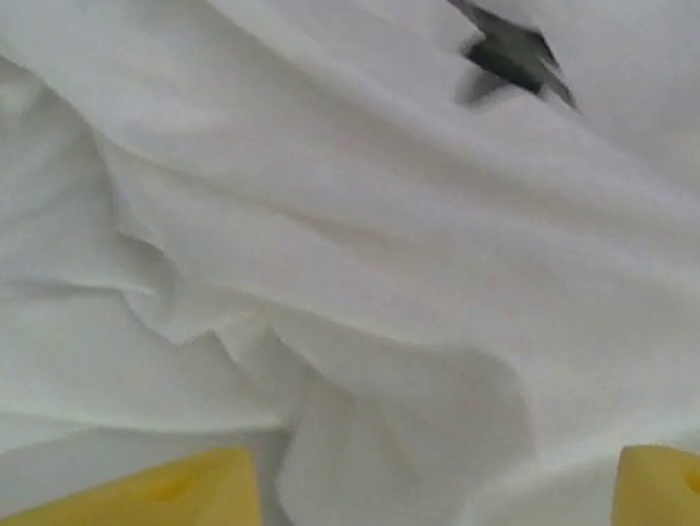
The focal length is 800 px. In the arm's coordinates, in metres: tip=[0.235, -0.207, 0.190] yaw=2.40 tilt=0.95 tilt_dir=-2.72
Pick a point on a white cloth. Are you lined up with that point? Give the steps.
White cloth: at (136, 162)
Where the gripper would land if lowered straight down: (154, 509)
Gap right in the image ≈ -0.022 m
Gap up in the image ≈ 0.097 m
Image right, in the arm's axes = (cos(yaw), sin(yaw)) = (cos(2.40), sin(2.40)) = (-0.737, 0.675)
Image up, in the arm's axes = (-sin(yaw), cos(yaw)) = (-0.675, -0.737)
Move = gap right × image right + gap up × image up = -0.022 × (-0.737, 0.675) + 0.097 × (-0.675, -0.737) = (-0.049, -0.086) m
New position = tip + move = (0.235, -0.207) + (-0.049, -0.086) = (0.186, -0.293) m
Distance to move = √((-0.049)² + (-0.086)²) = 0.099 m
Lined up (within 0.02 m)? 0.099 ≥ 0.02, so no
